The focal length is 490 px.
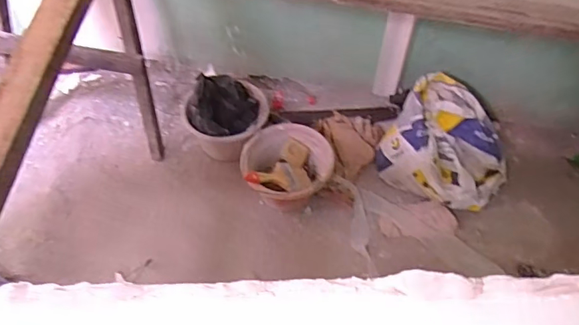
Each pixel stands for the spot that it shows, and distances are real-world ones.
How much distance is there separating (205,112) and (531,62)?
3.404ft

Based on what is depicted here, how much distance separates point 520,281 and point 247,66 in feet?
4.832

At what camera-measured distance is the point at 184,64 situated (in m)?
1.764

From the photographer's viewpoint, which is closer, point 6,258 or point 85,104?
point 6,258

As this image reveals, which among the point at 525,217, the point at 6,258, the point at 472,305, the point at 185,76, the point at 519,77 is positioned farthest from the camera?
the point at 185,76

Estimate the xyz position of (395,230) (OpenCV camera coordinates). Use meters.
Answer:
(0.304, 0.194, 1.409)

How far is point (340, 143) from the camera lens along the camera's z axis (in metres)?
1.558

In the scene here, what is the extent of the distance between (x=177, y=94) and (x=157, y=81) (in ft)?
0.335

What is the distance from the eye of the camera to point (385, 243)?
1.375m

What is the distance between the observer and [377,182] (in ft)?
5.021

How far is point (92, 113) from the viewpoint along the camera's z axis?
1.664m

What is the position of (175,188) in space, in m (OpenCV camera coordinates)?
(-0.345, 0.079, 1.495)

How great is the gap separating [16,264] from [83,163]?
353 mm

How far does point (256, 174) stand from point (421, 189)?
0.488 metres

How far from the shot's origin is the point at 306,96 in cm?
169.1

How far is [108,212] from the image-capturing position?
1440mm

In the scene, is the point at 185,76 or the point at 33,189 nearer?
the point at 33,189

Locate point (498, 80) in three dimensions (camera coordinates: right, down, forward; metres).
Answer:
(0.703, -0.275, 1.660)

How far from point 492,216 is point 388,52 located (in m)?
0.575

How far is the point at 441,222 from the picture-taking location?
1413 millimetres

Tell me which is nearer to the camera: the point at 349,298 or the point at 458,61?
the point at 349,298

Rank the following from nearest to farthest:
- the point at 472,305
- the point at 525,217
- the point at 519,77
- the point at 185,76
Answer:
the point at 472,305 < the point at 525,217 < the point at 519,77 < the point at 185,76

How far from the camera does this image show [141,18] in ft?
5.307
